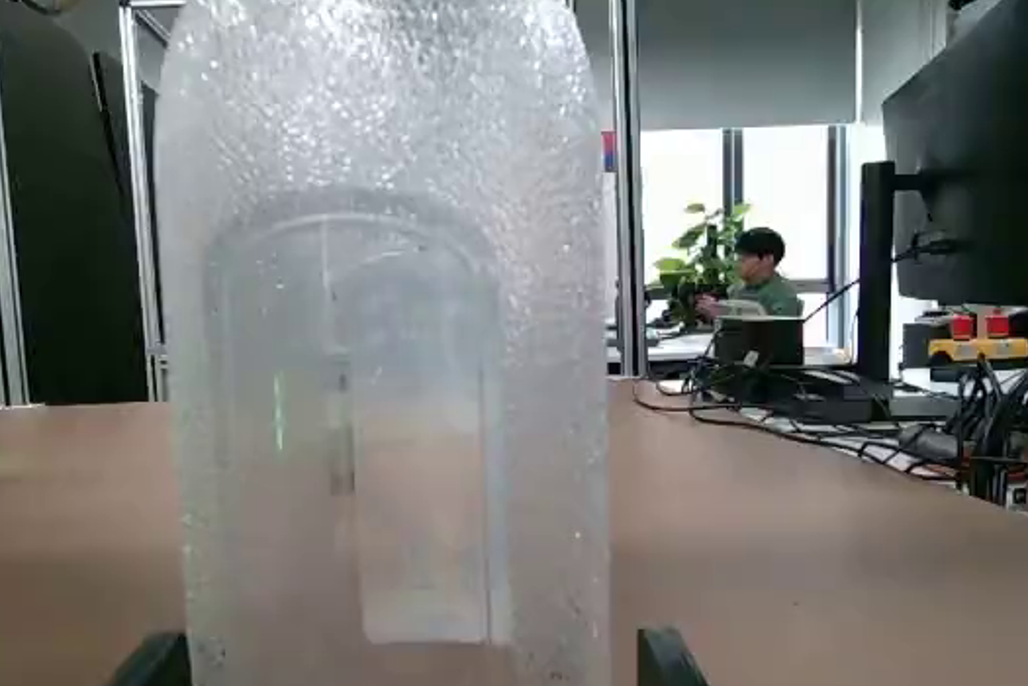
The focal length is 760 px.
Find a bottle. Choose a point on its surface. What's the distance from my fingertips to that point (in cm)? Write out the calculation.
Where the fingertips would meet: pixel (421, 639), depth ≈ 15.6 cm
Bottle: pixel (378, 146), depth ≈ 11.8 cm
Forward = object depth − fingertip depth = 11.8 − 15.6 = -3.8 cm
Right of the fingertips ≈ -0.5 cm
Down from the fingertips ≈ -9.0 cm
Total distance = √(forward² + right² + down²) = √((-3.8)² + (-0.5)² + (-9.0)²) = 9.8 cm
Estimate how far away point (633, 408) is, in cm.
109.4
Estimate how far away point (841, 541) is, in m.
0.486
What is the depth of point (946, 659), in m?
0.326
